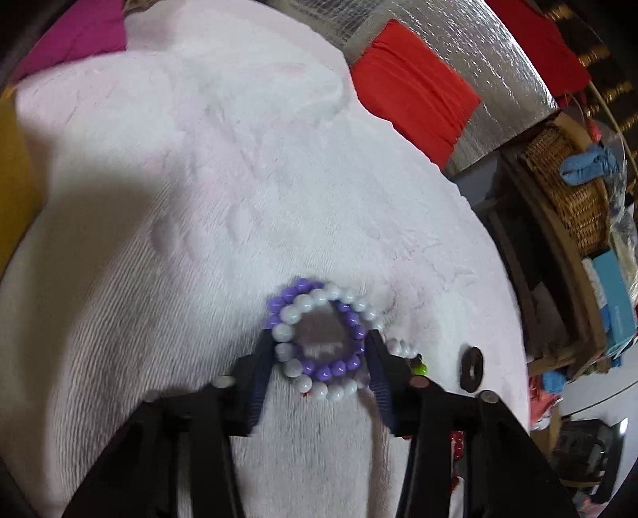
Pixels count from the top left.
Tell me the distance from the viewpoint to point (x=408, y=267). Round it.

19 cm

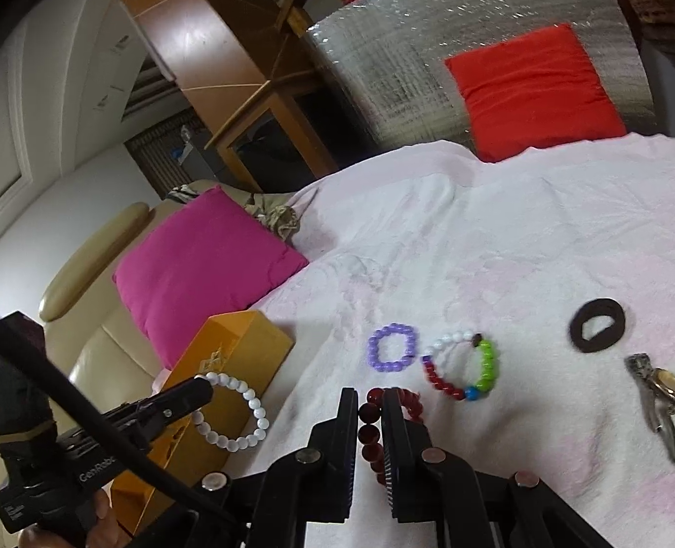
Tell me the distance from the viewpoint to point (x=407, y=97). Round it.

88 cm

